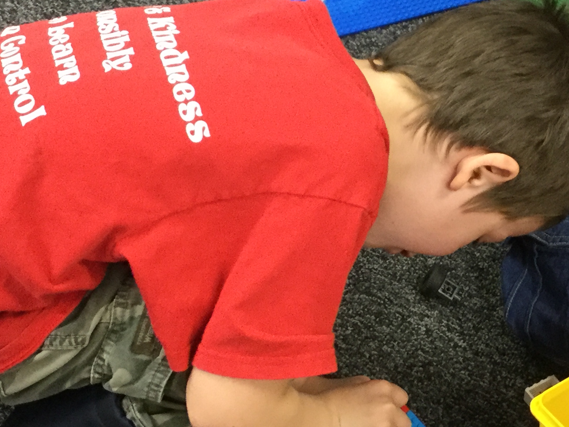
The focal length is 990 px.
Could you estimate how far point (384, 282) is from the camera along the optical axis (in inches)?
42.7

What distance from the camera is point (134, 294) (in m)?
0.78

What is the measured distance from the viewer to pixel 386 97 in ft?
2.34

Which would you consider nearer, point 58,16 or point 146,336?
point 146,336

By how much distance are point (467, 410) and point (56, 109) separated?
542mm

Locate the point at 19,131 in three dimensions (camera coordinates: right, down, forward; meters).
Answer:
(-0.17, -0.05, 0.66)

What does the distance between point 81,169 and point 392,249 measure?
0.85 ft

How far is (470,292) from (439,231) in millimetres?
367

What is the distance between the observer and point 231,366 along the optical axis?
25.5 inches

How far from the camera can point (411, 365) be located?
103 centimetres

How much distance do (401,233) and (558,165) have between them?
125 millimetres

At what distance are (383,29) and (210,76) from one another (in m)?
0.67

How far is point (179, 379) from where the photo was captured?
0.81 m

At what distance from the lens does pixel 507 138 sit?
0.67 meters

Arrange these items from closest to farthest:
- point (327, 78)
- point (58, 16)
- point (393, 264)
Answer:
point (327, 78) < point (393, 264) < point (58, 16)

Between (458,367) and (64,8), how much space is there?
0.70 meters

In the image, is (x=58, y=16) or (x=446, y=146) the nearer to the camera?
(x=446, y=146)

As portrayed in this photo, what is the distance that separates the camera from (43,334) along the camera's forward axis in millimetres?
759

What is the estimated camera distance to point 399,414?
81 centimetres

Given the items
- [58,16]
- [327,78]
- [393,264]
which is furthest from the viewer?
[58,16]

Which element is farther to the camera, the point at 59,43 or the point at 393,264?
the point at 393,264

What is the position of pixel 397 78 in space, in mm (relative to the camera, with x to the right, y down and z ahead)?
(83, -98, 720)

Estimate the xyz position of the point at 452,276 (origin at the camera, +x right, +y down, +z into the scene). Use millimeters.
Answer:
(184, 69, 1078)
